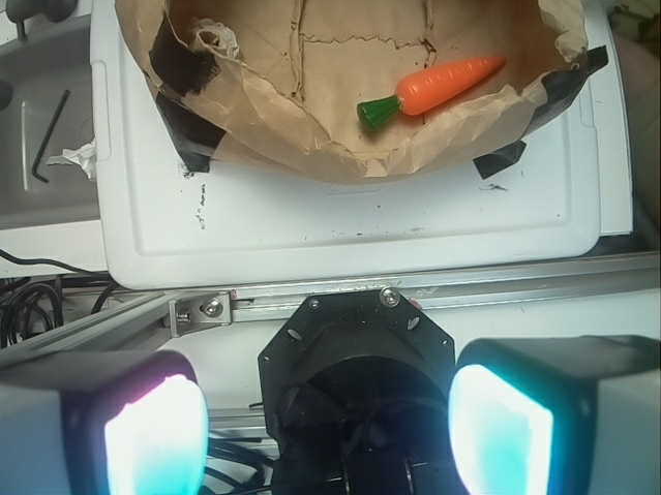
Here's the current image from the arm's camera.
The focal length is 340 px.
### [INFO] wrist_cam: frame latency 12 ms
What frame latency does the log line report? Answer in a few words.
12 ms

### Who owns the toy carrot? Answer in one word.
Unknown

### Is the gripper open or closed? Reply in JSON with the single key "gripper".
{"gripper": "open"}

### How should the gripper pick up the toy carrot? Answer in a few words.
Gently, around its orange body.

### How far back from the lens is the surface at 161,223 in inches? A rough figure will do. Leave out the unit.
11

